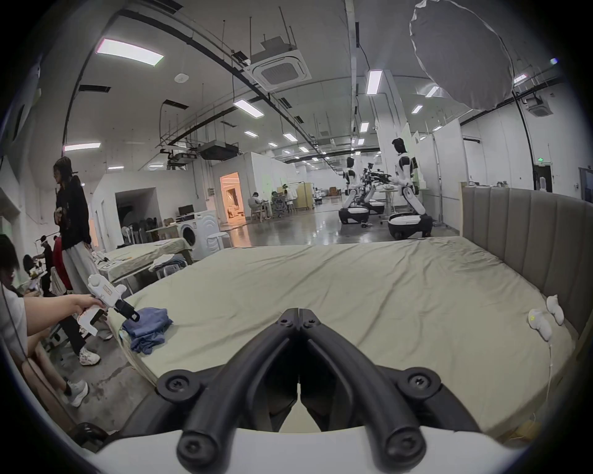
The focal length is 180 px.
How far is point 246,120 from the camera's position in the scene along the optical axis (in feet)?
22.971

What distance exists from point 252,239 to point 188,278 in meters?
3.402

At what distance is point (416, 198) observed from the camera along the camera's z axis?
225.4 cm

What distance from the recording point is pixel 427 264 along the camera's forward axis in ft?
2.187

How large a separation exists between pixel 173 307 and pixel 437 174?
410.2 cm

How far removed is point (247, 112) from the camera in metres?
4.009

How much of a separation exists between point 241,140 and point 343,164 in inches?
206.83

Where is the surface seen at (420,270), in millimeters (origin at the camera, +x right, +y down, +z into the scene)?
(535, 145, 629)

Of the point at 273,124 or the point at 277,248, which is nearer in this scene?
the point at 277,248

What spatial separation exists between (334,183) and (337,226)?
4.163 m

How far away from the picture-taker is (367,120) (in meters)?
6.231

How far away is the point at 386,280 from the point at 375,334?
0.307 meters

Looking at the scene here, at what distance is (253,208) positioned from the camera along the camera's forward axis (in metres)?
7.015

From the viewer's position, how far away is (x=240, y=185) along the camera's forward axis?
7.694m

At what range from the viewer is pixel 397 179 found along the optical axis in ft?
7.090

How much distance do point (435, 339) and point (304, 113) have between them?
371.31 inches

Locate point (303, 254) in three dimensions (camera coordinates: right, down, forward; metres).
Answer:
(0.045, 0.107, 1.103)

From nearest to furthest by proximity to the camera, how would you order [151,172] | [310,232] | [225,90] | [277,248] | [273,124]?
[277,248] → [310,232] → [225,90] → [151,172] → [273,124]

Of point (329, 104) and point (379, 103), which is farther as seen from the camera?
point (329, 104)

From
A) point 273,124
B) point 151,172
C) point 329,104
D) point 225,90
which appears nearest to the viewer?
point 225,90

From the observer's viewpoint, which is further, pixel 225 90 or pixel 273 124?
pixel 273 124

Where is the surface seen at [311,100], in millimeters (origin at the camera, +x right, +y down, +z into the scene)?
(685, -6066, 6245)

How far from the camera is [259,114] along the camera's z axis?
4331mm
